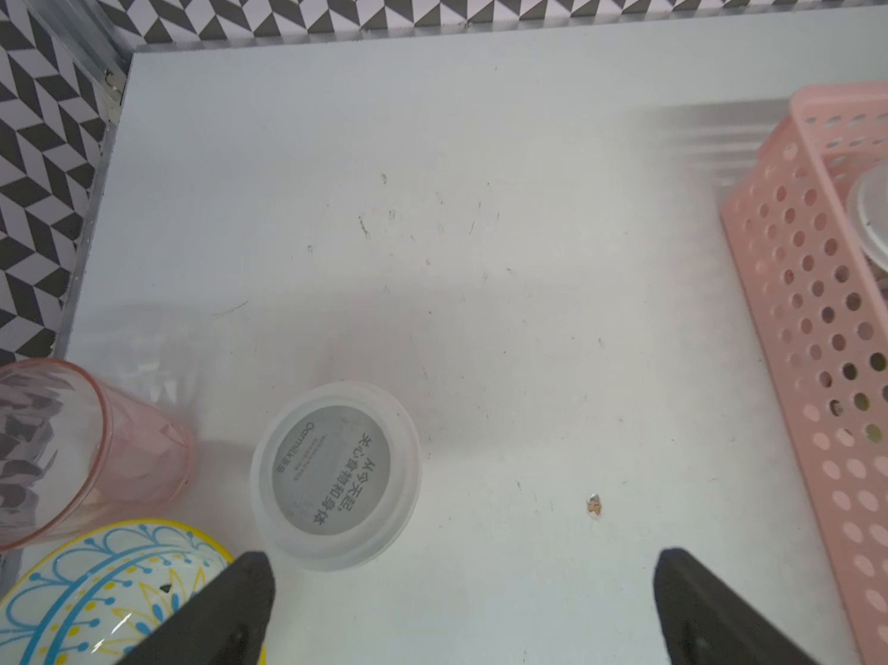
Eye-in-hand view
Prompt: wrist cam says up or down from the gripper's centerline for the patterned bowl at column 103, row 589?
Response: down

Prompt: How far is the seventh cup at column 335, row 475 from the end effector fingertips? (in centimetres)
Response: around 8.9 centimetres

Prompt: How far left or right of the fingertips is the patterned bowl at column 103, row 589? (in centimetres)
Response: left: 16.5 centimetres

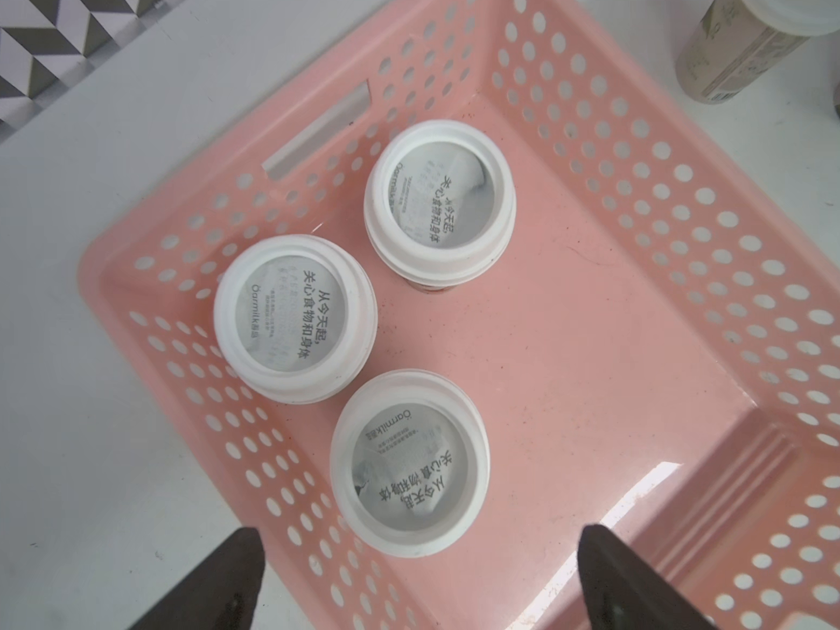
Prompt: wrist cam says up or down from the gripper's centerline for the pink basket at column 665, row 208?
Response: up

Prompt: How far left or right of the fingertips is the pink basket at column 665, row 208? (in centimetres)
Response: right: 15.0 centimetres

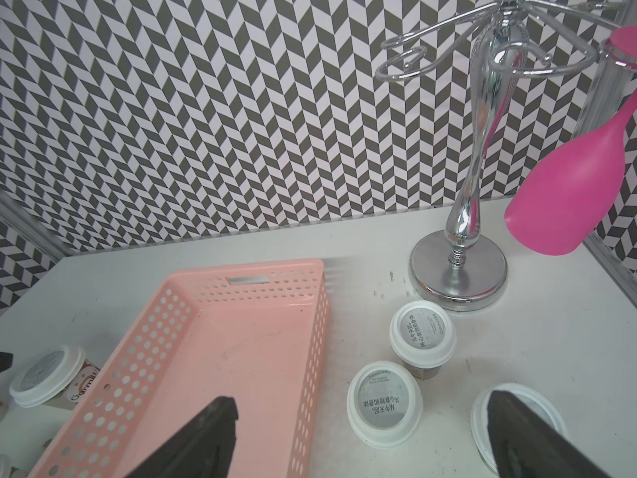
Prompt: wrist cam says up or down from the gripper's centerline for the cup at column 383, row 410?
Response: down

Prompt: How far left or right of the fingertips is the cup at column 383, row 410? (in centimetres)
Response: right: 3.5 centimetres

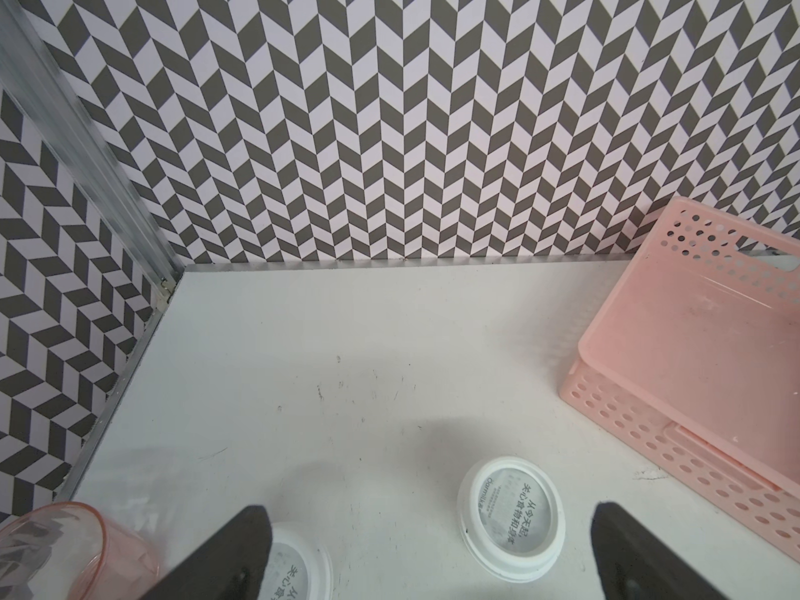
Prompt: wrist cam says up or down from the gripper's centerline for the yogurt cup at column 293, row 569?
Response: down

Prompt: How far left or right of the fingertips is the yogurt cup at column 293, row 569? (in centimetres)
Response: left: 7.1 centimetres

